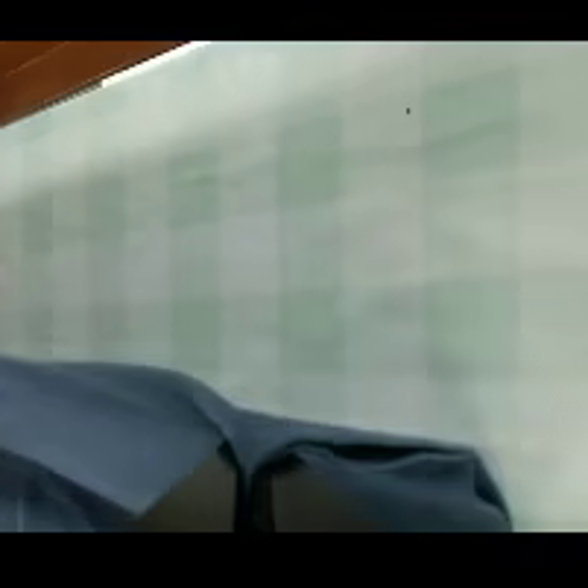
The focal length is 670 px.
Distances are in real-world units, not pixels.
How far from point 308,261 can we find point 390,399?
0.08m

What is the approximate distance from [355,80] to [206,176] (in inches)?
3.95

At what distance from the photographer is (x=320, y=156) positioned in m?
0.32

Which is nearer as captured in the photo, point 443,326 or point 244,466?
point 244,466

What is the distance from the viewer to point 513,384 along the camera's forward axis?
262 mm

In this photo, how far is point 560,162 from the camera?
0.26 metres

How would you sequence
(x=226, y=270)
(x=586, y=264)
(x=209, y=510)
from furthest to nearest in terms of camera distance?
(x=226, y=270) → (x=586, y=264) → (x=209, y=510)

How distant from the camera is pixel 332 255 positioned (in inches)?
12.26

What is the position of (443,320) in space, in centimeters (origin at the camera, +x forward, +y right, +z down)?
(27.8, 6.1, 1.1)

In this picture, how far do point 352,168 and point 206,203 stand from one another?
0.09m

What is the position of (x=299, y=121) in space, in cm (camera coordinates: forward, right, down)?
(32.7, 0.3, -8.3)

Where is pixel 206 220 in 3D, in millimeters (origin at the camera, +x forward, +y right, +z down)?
(363, -48, -40)

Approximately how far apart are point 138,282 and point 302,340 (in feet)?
0.40

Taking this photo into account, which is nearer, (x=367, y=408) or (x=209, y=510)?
(x=209, y=510)

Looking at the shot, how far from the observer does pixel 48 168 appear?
45.5 cm

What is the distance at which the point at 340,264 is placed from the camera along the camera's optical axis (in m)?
0.31

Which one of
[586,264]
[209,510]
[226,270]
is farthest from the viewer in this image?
[226,270]

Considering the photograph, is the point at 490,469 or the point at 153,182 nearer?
the point at 490,469

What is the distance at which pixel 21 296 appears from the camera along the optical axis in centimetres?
46.8

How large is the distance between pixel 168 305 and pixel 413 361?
0.15m

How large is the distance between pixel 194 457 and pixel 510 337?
16.2 cm

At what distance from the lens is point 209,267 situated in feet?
1.17

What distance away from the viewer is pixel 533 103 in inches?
10.30
